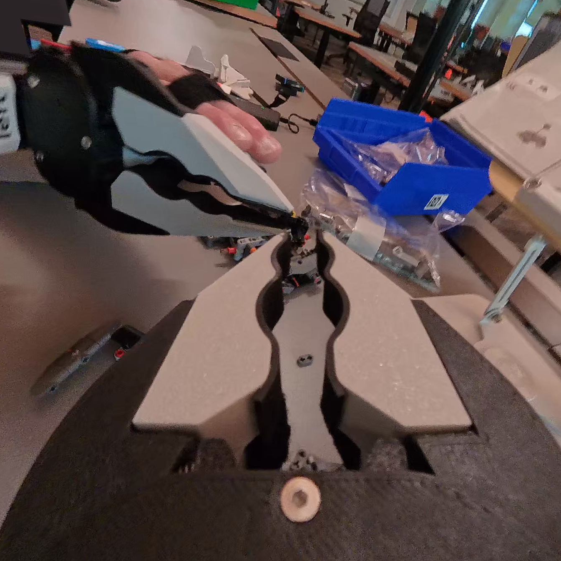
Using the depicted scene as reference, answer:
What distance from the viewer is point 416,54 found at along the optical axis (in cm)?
457.4

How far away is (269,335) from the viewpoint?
0.09 m

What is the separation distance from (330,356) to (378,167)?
1.763 ft

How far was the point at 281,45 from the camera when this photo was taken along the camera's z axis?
1.34 metres

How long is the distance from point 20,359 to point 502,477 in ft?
0.93

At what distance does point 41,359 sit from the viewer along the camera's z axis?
0.814ft

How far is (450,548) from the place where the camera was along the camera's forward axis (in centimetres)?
4.5

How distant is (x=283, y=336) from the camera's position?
316 mm

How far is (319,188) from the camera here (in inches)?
19.60

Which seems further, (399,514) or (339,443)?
(339,443)

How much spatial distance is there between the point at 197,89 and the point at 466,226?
573mm

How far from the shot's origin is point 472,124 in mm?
346

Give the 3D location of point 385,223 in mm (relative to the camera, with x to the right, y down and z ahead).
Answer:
(151, -83, 461)

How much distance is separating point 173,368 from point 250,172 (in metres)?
0.11

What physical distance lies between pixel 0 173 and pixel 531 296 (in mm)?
682

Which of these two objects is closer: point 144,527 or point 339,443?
point 144,527

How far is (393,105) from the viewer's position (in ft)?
13.43

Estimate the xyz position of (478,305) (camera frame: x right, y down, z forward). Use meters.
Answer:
(0.267, 0.031, 0.430)

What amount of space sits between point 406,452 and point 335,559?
23 mm

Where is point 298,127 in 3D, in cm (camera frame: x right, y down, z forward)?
(4.4, -33.4, 70.7)
